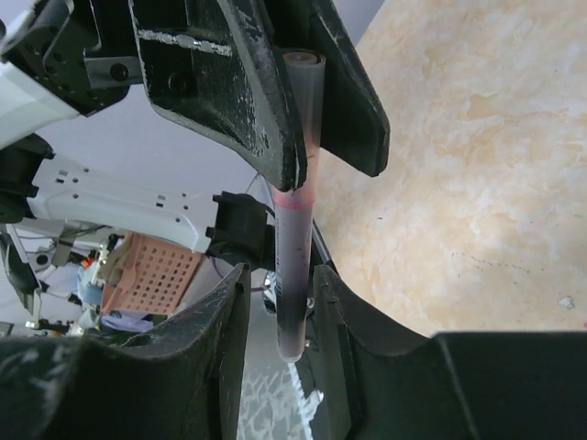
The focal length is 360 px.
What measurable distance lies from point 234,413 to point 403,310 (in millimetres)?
286

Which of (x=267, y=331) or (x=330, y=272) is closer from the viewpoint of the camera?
(x=330, y=272)

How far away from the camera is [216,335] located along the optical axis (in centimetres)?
8.0

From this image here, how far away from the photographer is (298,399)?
0.432m

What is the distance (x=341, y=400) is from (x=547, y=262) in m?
0.249

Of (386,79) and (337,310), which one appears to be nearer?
(337,310)

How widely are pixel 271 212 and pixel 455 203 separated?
31.5cm

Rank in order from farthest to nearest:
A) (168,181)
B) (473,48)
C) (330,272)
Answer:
(168,181) > (473,48) > (330,272)

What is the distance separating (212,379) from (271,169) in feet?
0.144

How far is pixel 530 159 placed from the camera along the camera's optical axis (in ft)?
0.959

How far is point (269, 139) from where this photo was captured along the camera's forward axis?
75 mm

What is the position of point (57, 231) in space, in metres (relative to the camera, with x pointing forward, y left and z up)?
(0.772, 0.512, -0.018)

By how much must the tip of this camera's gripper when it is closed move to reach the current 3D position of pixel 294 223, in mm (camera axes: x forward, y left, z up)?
(-51, -4, 20)

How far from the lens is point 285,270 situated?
11.0 centimetres

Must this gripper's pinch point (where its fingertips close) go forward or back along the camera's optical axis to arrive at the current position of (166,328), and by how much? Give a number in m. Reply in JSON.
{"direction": "back", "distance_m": 0.066}

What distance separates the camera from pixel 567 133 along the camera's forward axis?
10.82 inches

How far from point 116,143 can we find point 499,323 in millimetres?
684

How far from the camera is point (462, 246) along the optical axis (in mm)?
320

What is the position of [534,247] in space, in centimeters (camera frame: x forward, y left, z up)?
(26.9, -18.2, -1.8)

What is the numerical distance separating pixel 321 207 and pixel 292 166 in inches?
18.37

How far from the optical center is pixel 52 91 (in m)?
0.234

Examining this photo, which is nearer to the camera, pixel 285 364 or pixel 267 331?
pixel 285 364

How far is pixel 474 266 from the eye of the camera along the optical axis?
0.997 feet

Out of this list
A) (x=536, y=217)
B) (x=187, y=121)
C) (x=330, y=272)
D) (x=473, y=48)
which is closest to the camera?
(x=187, y=121)

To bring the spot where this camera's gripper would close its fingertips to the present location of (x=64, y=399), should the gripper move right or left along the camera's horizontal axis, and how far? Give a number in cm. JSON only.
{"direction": "left", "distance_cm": 1.6}

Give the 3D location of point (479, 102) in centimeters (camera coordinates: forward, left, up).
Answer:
(35.5, -18.5, 12.1)

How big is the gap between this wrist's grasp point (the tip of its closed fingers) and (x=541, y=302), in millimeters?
211
